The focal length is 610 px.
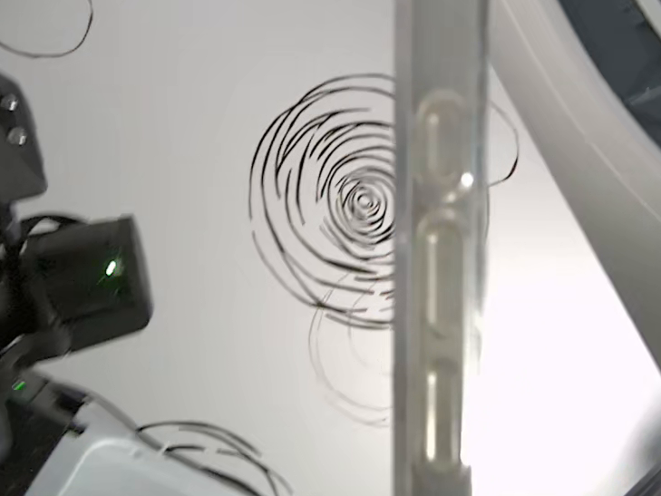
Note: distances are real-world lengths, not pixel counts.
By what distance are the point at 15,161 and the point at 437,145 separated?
0.287 meters

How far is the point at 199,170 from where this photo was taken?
754 mm

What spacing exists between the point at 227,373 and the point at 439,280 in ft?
2.328

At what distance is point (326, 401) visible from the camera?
2.551ft

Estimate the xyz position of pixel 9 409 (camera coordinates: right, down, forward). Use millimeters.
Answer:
(-177, 85, 387)

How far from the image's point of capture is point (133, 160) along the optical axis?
742 mm

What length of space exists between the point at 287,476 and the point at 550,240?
454mm

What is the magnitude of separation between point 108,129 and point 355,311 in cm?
34.9

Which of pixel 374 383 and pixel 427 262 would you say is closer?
pixel 427 262

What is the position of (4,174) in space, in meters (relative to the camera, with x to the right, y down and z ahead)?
(-0.145, -0.032, 0.309)

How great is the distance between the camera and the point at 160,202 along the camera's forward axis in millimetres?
746

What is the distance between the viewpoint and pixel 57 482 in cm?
39.4

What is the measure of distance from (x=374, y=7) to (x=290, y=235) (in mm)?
300

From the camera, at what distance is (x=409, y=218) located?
0.242 feet

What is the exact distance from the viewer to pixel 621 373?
83.8 cm

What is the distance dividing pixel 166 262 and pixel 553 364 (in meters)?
0.523

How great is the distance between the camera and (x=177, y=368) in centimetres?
74.5

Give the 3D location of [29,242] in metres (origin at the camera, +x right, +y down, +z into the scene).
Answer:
(-0.154, -0.003, 0.353)

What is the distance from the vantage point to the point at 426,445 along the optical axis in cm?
7.4

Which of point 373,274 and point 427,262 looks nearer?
point 427,262
